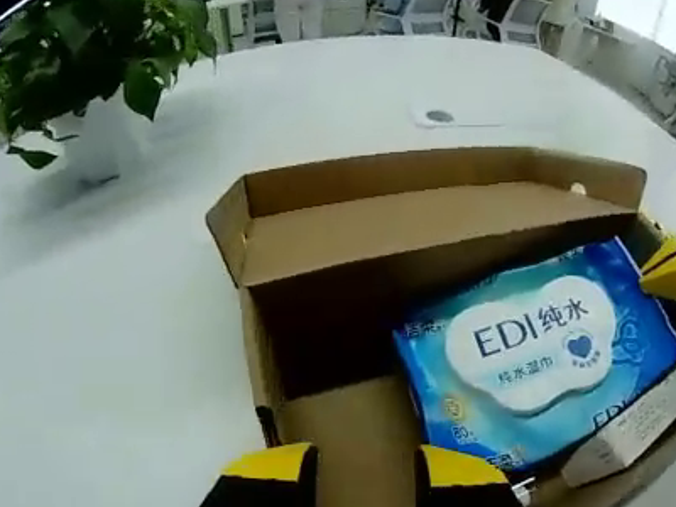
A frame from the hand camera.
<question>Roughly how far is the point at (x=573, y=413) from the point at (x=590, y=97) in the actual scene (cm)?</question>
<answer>About 83.6 cm.</answer>
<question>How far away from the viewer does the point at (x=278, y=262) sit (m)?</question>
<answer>About 0.191 m.</answer>
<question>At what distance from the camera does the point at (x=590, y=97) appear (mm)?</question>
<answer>About 640 mm.</answer>
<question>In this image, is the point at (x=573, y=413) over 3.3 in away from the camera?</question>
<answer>Yes.</answer>
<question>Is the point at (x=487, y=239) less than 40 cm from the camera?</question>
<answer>Yes.</answer>
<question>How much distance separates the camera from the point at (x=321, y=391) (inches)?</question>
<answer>About 8.5 in.</answer>
